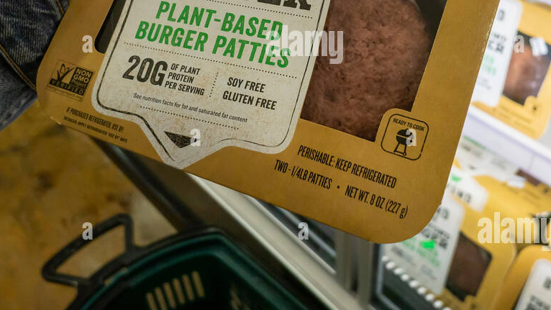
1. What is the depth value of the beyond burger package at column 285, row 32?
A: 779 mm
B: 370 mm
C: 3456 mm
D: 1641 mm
B
